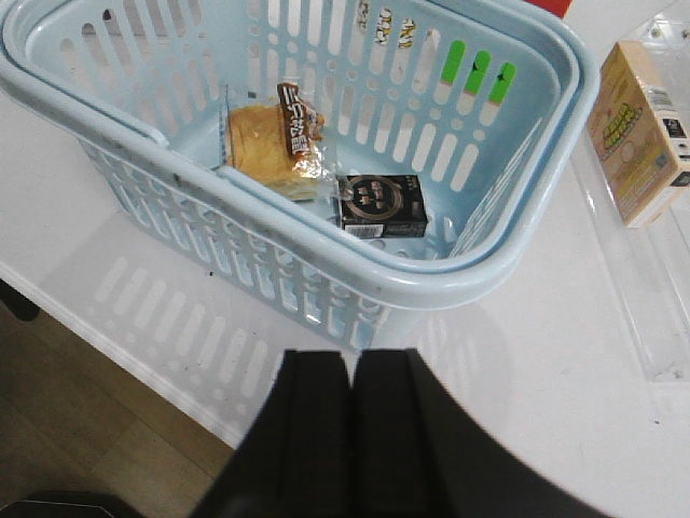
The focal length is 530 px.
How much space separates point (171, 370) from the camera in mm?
385

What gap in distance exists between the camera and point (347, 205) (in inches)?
16.96

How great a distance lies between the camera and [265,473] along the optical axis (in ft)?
0.248

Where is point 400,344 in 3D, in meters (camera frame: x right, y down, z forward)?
(0.046, 0.076, 0.411)

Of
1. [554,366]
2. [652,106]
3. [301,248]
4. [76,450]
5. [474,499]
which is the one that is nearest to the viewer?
[474,499]

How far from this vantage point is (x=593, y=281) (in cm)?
45.7

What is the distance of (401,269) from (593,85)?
0.173 m

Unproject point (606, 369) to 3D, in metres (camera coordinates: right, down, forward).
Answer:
(0.205, 0.095, 0.414)

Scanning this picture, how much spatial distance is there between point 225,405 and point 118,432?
0.881 m

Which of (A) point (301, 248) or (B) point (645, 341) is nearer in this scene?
(A) point (301, 248)

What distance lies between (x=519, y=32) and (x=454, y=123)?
0.084m

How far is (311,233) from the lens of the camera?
0.237 metres

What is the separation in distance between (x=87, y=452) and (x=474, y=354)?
98.1cm

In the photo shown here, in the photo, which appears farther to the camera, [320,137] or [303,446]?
[320,137]

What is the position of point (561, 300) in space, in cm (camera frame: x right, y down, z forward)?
(18.2, 4.5, 44.4)

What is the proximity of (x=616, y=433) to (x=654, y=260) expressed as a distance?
6.62 inches

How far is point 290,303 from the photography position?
38.1 cm

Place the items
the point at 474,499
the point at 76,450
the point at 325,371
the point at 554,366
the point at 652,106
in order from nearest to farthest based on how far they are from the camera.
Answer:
the point at 474,499, the point at 325,371, the point at 554,366, the point at 652,106, the point at 76,450

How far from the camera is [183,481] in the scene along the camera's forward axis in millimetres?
1079

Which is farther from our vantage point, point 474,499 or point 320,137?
point 320,137

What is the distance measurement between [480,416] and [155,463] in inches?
35.88

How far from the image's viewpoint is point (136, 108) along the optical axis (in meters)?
0.405

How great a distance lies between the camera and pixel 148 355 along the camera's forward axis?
0.389m
